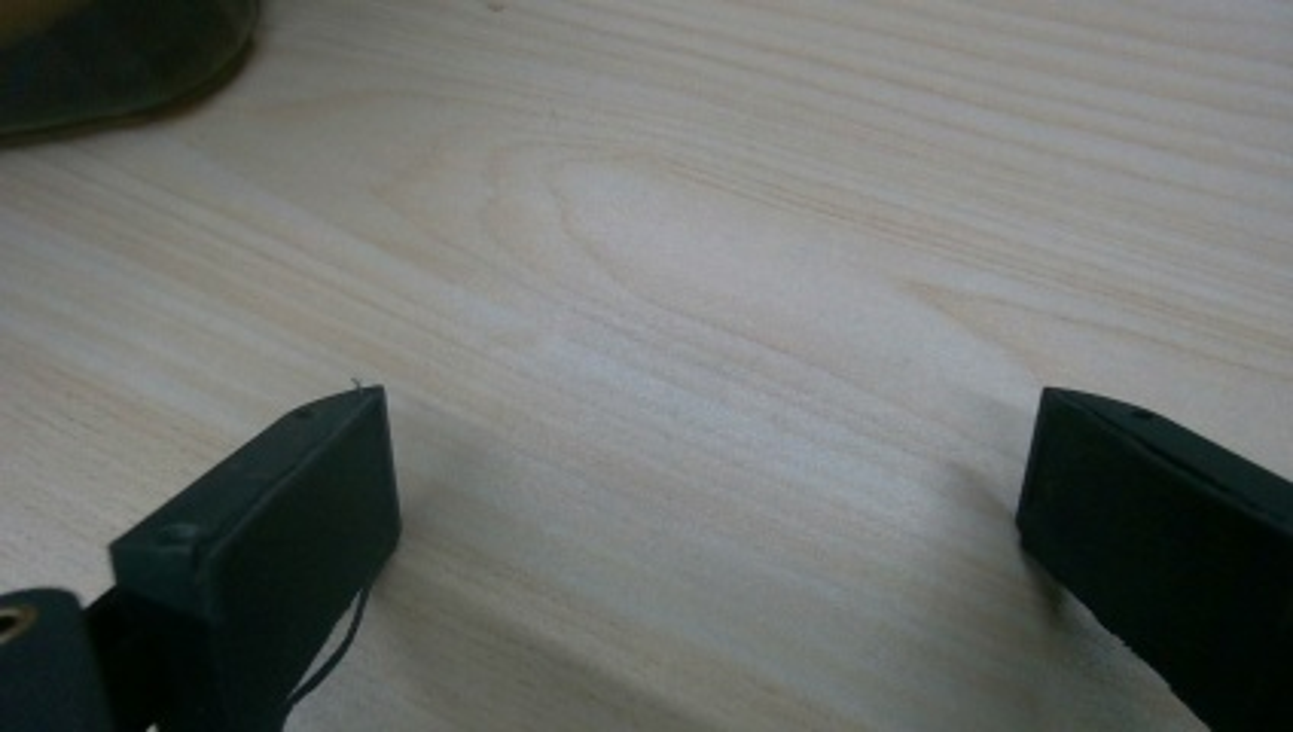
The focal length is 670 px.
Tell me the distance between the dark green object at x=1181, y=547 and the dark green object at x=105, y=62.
19.1 centimeters
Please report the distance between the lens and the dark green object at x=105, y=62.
13.0 centimeters
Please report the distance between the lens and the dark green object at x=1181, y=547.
7.0 centimeters
